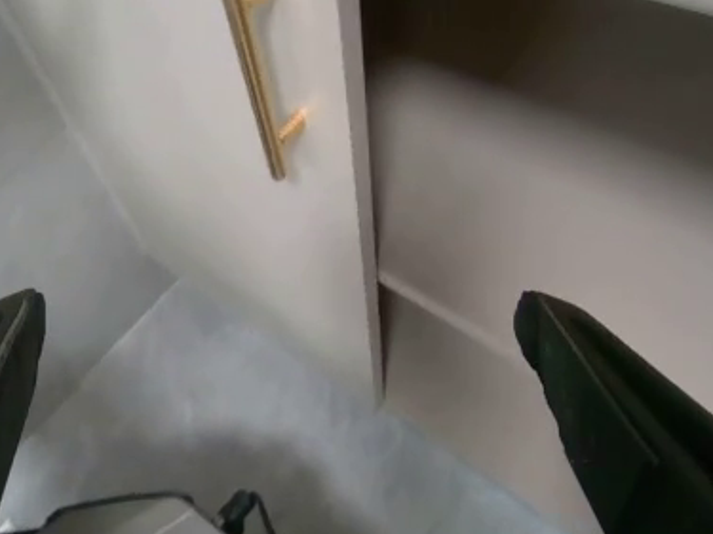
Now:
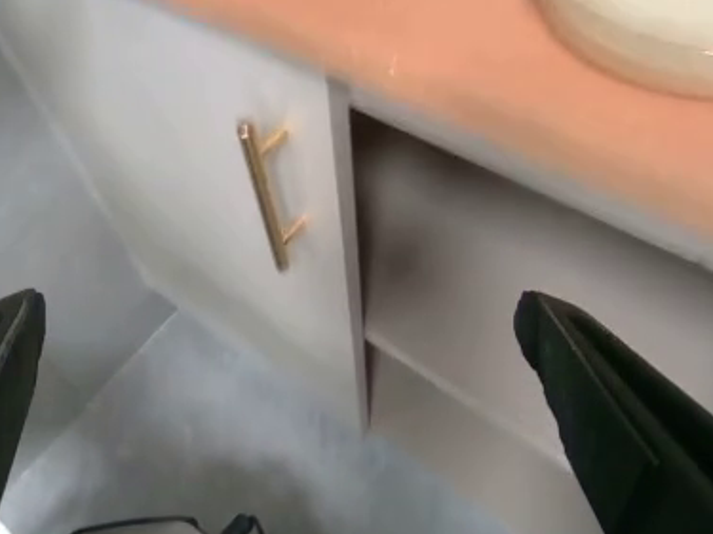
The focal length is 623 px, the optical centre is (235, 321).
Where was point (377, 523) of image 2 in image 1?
[392, 505]
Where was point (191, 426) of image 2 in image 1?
[191, 403]
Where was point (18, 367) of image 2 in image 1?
on the gripper
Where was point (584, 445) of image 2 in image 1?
on the gripper
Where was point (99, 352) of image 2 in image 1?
[94, 325]
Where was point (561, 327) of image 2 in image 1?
on the gripper
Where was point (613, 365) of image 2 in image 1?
on the gripper
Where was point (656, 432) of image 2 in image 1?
on the gripper
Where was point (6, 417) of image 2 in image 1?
on the gripper
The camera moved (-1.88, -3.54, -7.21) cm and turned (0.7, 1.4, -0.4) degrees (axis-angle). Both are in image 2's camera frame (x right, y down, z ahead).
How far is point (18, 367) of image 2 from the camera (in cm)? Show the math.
In image 1: it moves with the camera, so can't triangulate
Estimated depth ≈ 10.9 cm
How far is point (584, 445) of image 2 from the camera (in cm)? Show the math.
In image 1: it moves with the camera, so can't triangulate
Estimated depth ≈ 10.0 cm
